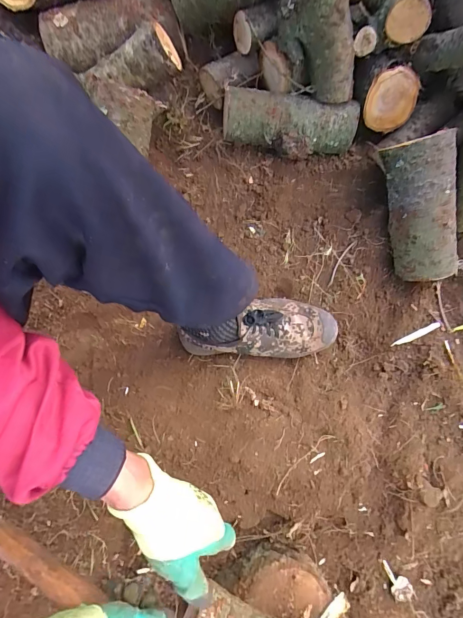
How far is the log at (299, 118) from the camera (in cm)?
69.8
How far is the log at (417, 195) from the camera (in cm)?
64.9
